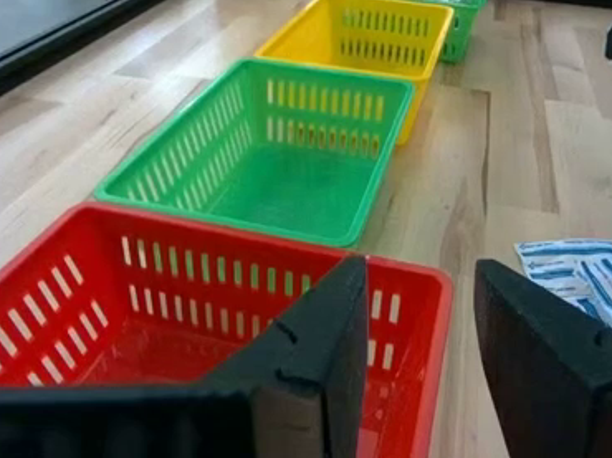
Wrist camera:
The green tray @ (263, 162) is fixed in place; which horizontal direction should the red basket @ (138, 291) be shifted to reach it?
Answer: right
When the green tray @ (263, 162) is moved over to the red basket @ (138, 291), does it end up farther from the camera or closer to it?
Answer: closer
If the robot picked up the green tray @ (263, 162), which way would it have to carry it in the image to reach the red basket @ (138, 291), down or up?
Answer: down
